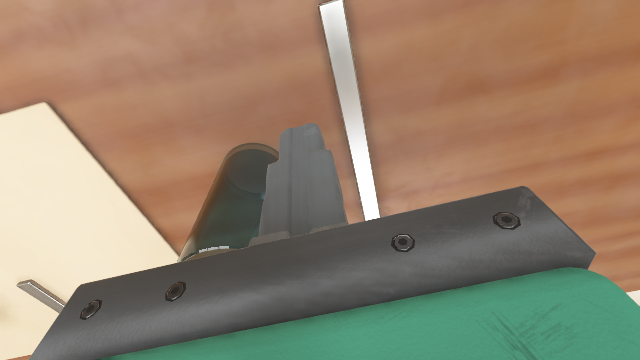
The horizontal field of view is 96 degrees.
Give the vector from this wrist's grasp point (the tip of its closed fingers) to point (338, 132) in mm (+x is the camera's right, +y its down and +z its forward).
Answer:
(24, -22, 99)

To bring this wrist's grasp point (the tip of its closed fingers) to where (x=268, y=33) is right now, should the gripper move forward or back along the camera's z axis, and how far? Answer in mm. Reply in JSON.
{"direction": "forward", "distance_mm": 50}

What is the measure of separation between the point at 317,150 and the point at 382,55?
13.2cm

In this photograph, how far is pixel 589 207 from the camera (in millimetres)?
329

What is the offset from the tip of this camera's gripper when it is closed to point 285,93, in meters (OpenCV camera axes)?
(-0.019, -0.048, 0.076)

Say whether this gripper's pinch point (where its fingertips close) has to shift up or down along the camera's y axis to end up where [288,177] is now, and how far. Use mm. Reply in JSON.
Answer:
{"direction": "down", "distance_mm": 19}

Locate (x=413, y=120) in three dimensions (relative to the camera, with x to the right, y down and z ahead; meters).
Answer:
(0.080, -0.051, 0.249)

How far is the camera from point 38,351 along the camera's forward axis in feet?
0.198

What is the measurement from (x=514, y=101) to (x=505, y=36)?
57 millimetres

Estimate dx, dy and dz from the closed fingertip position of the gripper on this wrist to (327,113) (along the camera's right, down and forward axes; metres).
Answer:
(0.015, -0.035, 0.088)

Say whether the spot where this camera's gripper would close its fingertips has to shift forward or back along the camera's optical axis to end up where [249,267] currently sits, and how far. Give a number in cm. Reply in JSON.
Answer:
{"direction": "back", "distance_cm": 8.7}

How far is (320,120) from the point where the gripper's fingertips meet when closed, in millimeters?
97

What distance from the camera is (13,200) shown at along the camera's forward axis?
0.265 meters

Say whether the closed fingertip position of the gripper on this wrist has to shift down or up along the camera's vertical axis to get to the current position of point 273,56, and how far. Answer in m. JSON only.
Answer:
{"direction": "up", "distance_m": 0.070}

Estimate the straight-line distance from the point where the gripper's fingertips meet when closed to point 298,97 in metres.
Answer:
0.091

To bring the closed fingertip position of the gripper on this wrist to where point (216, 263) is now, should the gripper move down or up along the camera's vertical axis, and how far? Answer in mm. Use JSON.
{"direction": "down", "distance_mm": 39}

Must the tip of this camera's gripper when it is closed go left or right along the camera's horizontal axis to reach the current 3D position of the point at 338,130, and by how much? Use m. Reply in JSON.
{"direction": "right", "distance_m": 0.024}

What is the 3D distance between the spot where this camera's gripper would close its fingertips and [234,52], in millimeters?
105

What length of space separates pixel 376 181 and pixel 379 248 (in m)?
0.230

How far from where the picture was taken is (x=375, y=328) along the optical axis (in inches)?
1.85
